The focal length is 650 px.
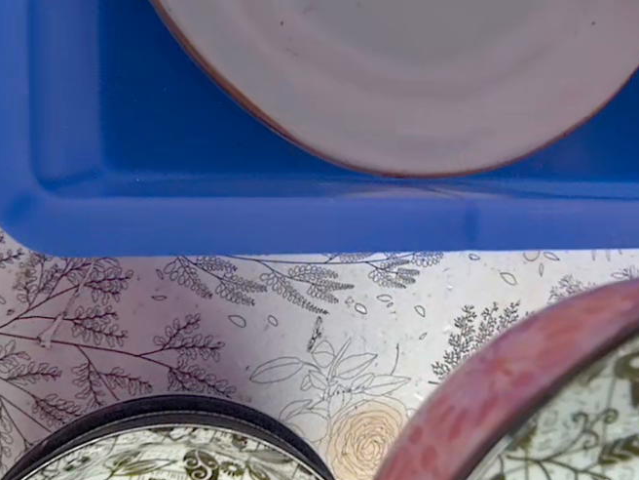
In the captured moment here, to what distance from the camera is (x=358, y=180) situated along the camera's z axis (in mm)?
200

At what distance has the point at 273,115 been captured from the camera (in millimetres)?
191

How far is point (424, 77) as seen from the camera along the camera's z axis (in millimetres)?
213

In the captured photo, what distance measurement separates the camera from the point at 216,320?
0.244 metres

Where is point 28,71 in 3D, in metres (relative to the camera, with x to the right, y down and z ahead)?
(-0.057, -0.031, 0.133)

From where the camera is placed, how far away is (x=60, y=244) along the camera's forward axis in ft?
0.449

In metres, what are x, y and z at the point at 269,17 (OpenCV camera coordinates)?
(-0.015, -0.062, 0.200)

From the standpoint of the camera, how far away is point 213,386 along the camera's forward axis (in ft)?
0.809

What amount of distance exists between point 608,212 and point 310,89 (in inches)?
3.61

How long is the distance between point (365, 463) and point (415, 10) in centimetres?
16.2

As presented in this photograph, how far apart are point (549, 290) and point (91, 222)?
7.89 inches

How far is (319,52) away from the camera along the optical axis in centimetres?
20.5

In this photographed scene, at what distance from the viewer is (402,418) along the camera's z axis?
26.4 centimetres

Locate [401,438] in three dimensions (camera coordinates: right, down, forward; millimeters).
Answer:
(12, 28, 96)

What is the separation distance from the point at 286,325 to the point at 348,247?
10.6 cm

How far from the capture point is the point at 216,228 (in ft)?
0.469

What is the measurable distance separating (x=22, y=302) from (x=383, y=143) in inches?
5.26
